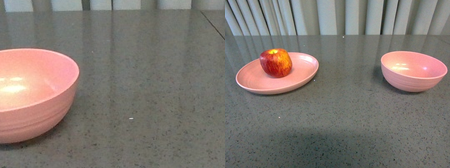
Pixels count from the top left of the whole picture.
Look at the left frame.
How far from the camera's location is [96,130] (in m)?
0.331

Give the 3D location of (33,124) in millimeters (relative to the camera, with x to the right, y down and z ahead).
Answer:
(-67, 35, 281)

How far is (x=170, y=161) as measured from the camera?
11.36 inches

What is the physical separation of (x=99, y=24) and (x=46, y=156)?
0.382 metres

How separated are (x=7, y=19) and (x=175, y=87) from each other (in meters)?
0.414

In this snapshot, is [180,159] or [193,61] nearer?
[180,159]

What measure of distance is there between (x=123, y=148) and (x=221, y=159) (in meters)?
0.087

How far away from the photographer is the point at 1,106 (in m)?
0.367

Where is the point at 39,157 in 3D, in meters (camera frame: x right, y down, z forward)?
(-0.066, 0.066, 0.295)

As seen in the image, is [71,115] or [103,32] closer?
[71,115]

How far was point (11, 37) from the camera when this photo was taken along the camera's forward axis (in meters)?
0.582

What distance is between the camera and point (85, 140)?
1.039ft

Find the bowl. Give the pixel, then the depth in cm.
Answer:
(7, 96), 37.5 cm

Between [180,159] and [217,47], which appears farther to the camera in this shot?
[217,47]

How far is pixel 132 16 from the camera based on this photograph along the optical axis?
670 mm

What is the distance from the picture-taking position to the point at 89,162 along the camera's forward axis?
28.8 cm

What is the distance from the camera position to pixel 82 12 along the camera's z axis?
2.310ft

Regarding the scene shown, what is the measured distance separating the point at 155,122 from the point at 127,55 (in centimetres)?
18.3
